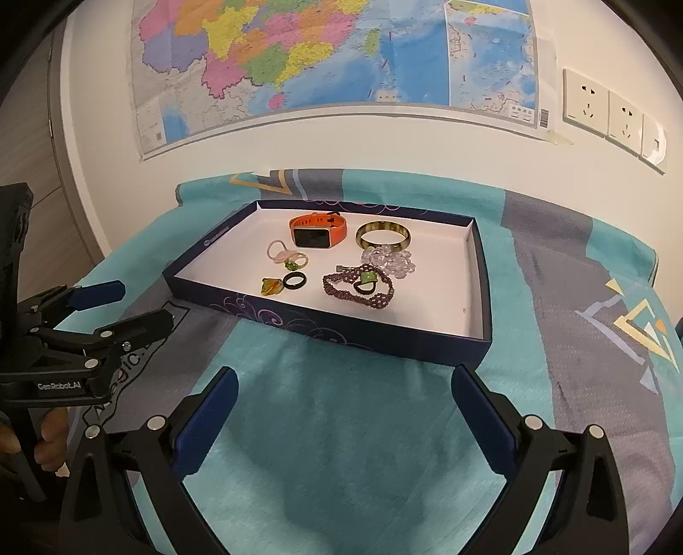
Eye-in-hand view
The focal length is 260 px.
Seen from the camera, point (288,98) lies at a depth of 34.0 cm.
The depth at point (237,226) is 32.7 cm.
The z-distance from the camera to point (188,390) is 16.1 cm.
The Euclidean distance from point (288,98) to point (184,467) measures 47.7 cm.
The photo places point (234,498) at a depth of 10.5 cm.
